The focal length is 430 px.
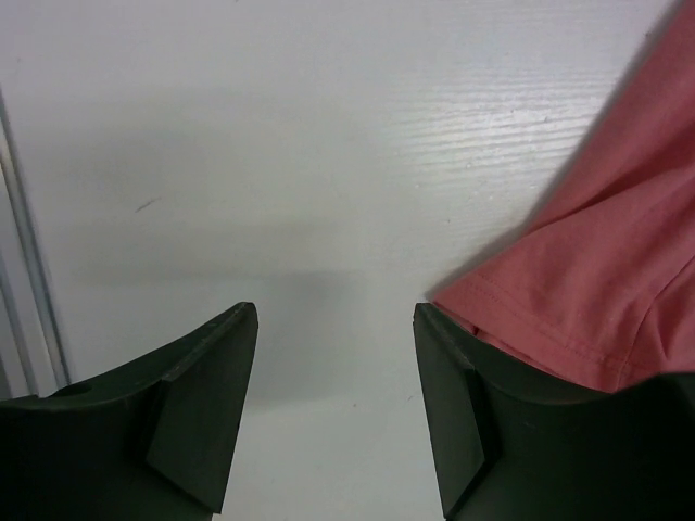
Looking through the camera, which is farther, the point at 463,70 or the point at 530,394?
the point at 463,70

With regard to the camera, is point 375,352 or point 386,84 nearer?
point 386,84

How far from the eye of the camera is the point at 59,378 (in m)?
0.211

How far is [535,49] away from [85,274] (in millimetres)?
231

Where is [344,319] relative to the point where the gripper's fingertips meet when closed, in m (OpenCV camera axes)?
(0.003, 0.010, 0.060)

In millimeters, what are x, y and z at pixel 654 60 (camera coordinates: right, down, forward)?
(135, -91, 186)

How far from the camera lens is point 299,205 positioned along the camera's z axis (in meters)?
0.196

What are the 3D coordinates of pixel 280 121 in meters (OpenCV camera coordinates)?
(-0.031, -0.064, 0.187)

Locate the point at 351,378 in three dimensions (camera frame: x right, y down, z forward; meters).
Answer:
(0.001, 0.058, 0.217)

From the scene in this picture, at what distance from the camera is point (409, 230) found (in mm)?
201

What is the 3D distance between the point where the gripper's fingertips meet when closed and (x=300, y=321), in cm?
6.3

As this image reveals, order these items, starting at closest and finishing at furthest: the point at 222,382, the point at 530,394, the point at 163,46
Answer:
1. the point at 530,394
2. the point at 222,382
3. the point at 163,46

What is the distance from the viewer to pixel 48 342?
0.207m

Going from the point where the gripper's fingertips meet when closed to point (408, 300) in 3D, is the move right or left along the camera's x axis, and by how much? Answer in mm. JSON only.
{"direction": "right", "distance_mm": 35}

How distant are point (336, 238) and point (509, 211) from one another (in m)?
0.083

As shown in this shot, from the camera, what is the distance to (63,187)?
0.626 feet

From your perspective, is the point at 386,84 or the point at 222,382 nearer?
the point at 222,382

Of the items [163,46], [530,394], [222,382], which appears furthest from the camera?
[163,46]

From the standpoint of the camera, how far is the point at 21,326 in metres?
0.205

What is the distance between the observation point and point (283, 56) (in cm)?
18.2

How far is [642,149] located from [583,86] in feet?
0.129

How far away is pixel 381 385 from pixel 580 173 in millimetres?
139

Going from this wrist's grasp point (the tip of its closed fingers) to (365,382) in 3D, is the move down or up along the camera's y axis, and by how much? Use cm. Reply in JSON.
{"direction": "down", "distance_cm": 4.4}

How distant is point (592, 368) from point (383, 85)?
0.554ft

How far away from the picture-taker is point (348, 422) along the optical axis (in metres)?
0.223

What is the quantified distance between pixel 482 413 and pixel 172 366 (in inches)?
2.47

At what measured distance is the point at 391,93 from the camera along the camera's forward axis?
0.613ft
